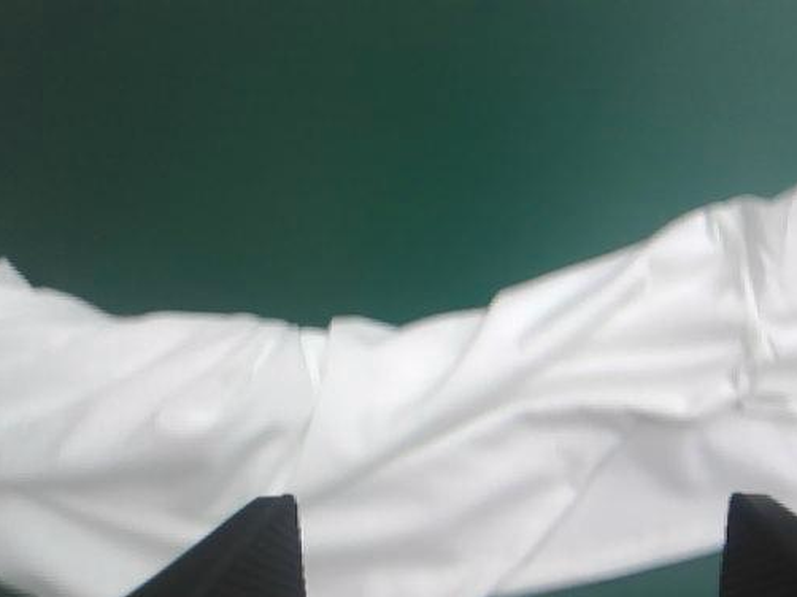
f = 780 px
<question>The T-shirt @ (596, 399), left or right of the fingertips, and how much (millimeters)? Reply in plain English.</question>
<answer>Measured left/right from the fingertips, the T-shirt @ (596, 399) sits 41 millimetres to the right.</answer>
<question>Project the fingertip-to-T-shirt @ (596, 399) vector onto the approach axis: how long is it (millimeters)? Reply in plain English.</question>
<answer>Along the tool axis, the T-shirt @ (596, 399) sits beyond the tool tip by 207 millimetres.</answer>
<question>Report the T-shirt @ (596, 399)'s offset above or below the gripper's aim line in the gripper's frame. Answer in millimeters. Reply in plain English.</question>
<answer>The gripper's vertical error to the T-shirt @ (596, 399), expressed in its own frame, is 70 millimetres down.</answer>
